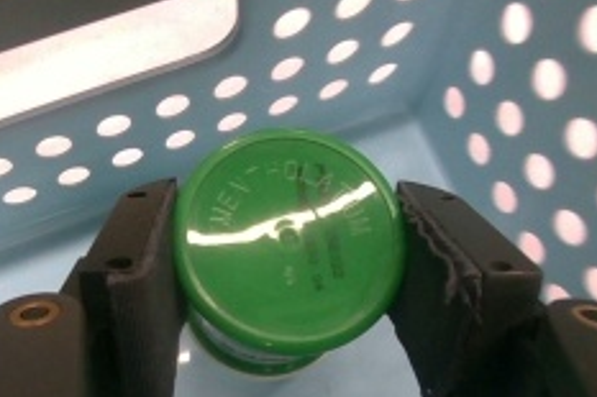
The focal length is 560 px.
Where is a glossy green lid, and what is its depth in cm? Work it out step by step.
Location: (288, 252)
Edges: (256, 134), (322, 354)
Apparent span = √((322 − 256)² + (354 − 134)²) = 230 px
Physical span ≈ 3.7 cm
Distance = focal length × physical span / apparent span = 560 × 3.7 / 230 = 9.0 cm
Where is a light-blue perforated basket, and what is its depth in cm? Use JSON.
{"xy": [539, 126], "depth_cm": 12.6}
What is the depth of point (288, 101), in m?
0.15
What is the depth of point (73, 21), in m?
0.10
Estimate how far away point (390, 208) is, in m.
0.09
